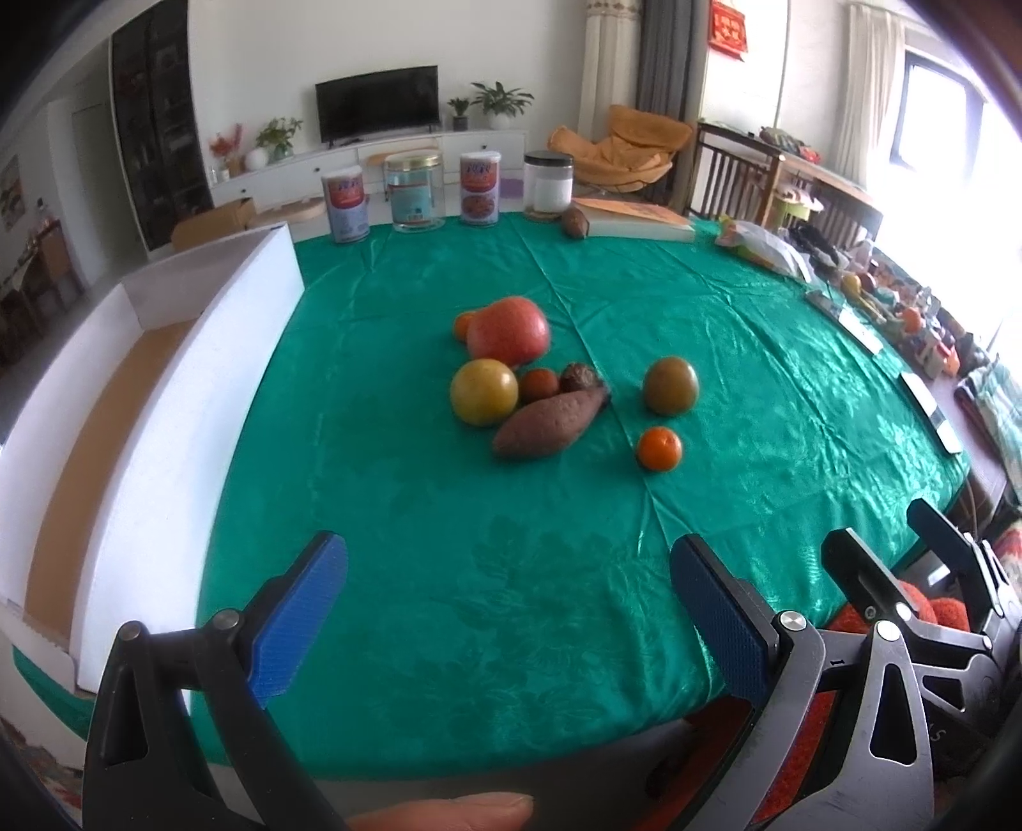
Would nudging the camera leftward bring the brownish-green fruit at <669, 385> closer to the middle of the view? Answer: no
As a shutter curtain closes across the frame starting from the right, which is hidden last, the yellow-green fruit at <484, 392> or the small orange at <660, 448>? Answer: the yellow-green fruit
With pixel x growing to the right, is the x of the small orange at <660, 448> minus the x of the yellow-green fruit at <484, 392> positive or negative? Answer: positive
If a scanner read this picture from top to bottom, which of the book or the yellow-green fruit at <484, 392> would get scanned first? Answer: the book
